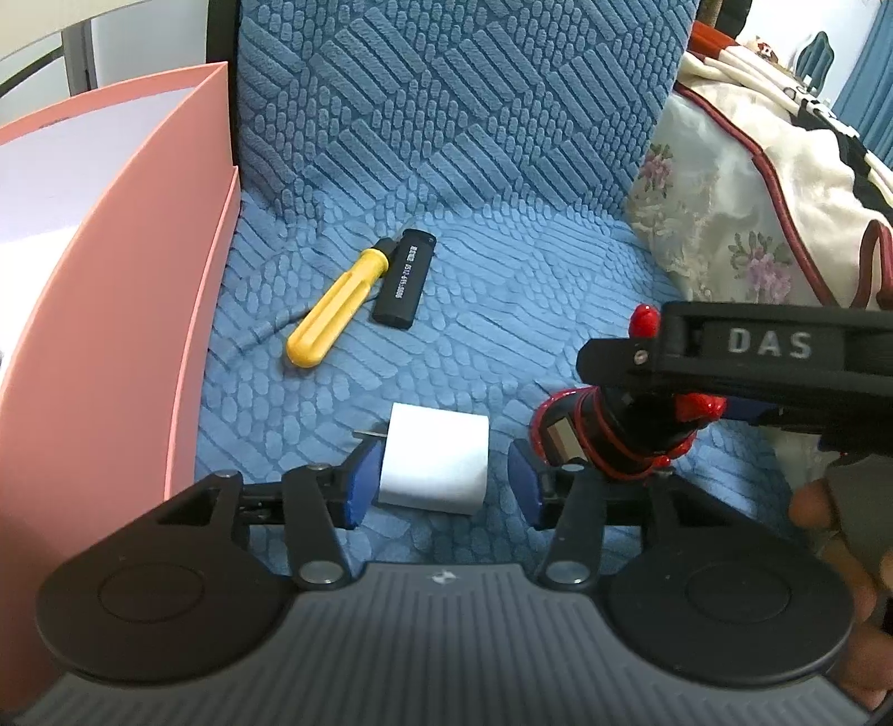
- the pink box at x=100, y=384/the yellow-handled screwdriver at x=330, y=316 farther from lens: yellow-handled screwdriver
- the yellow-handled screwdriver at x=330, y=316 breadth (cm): 2.1
